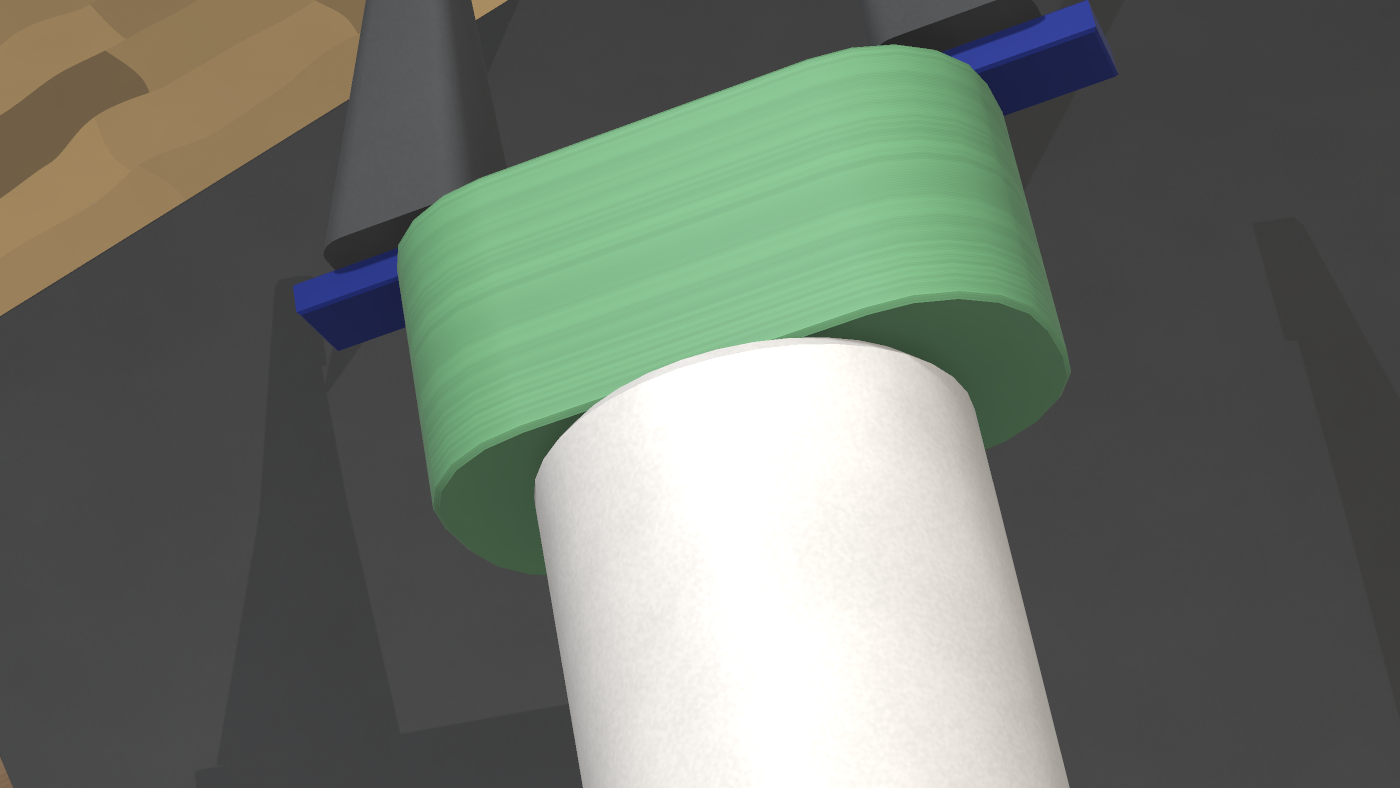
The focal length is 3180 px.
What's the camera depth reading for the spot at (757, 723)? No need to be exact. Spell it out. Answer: forty-two centimetres
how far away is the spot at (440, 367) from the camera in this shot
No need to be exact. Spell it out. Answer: forty-seven centimetres
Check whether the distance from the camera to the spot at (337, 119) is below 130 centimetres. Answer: yes
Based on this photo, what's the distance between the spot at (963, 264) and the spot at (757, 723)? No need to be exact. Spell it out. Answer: eight centimetres
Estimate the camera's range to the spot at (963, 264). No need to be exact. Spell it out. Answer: forty-five centimetres
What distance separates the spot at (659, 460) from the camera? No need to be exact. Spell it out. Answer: forty-four centimetres
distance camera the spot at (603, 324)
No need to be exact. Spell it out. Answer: forty-six centimetres
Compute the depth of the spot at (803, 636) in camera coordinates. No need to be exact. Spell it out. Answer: forty-two centimetres
